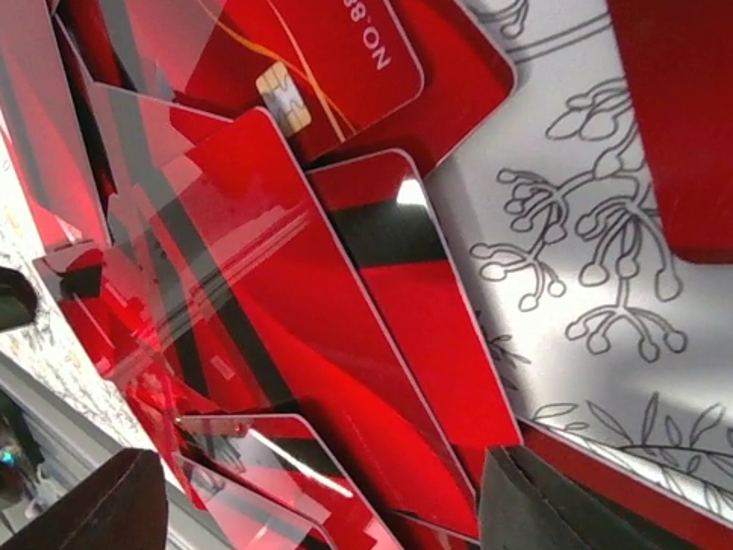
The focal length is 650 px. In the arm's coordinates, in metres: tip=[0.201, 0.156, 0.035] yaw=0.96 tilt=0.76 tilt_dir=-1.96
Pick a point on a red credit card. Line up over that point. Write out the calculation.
Red credit card: pixel (250, 17)
Spot straight below the gripper: (436, 384)
Gap right in the picture: about -0.040 m
Gap up in the picture: about 0.055 m
Picture right, in the arm's axes = (cos(yaw), sin(yaw)) = (cos(0.96), sin(0.96)) = (0.574, 0.819)
Picture up, in the arm's axes = (-sin(yaw), cos(yaw)) = (-0.819, 0.574)
Move = gap right * picture right + gap up * picture up = -0.040 * (0.574, 0.819) + 0.055 * (-0.819, 0.574) = (-0.068, -0.001) m
Goal = tip + move = (0.201, 0.156) + (-0.068, -0.001) = (0.133, 0.155) m
Distance to move = sqrt((-0.068)^2 + (-0.001)^2) = 0.068 m
Lined up to begin with (within 0.02 m)? 0.068 >= 0.02, so no
